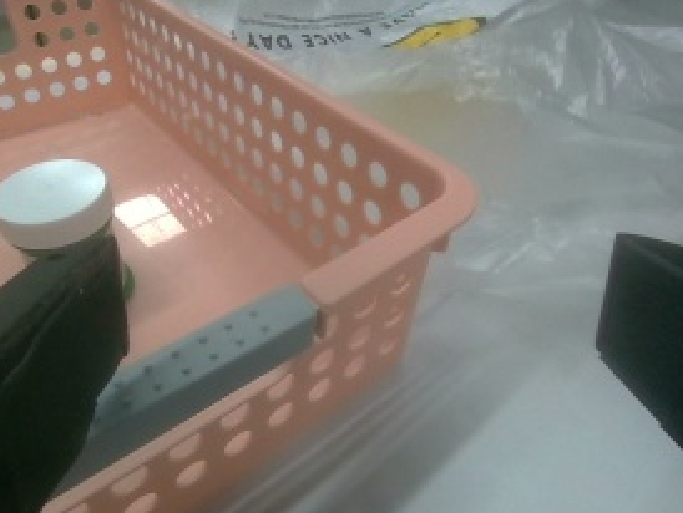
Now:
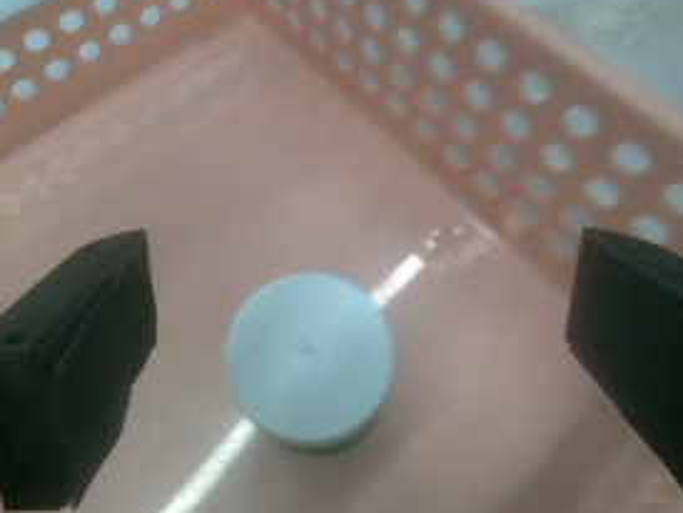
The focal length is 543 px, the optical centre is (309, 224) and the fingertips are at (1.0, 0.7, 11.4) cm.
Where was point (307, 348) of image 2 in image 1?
[49, 185]
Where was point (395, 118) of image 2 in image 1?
[212, 157]
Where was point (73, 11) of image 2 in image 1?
out of view
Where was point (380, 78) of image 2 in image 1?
[203, 130]
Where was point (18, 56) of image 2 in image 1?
out of view
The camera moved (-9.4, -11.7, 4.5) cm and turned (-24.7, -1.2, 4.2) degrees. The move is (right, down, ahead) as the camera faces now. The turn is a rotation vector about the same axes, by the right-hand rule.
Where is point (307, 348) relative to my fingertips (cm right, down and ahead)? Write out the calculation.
Match in image 1: (49, 185)
Lens distortion: small
With the camera's turn undone = (49, 185) rotated by (24.7, 1.2, -4.2) degrees = (19, -50)
Shift in y = -50 - 348 = -398 px
Pixels from centre = -50 - 224 = -274 px
Depth = (focal length * move down - pixels from centre * move ahead) / shift = (543 * (-11.7) - (-274) * 4.5) / (-398) = (-6353.1 - (-1233)) / (-398) = -5120.1 / (-398) = 12.9 cm
Right of the camera = (x - centre x) * depth / focal length = (307 - 309) * 12.9 / 543 = 0.0 cm
Down from the camera = (y - centre y) * depth / focal length = (348 - 224) * 12.9 / 543 = 2.9 cm
Offset = (right, down, depth) - fingertips = (0.0, 2.9, 12.9) - (1.0, 0.7, 11.4) = (-1.0, 2.2, 1.5) cm
Is that point where the fingertips would close? no
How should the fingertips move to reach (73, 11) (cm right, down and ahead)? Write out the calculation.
Match in image 1: out of view, so can't triangulate
Depth ≈ 20.9 cm
Right of the camera ≈ -9.2 cm
Down from the camera ≈ -8.3 cm
Offset = (right, down, depth) - fingertips = (-9.2, -8.3, 20.9) - (1.0, 0.7, 11.4) = (-10.2, -9.0, 9.5) cm
Is that point where the fingertips would close? no
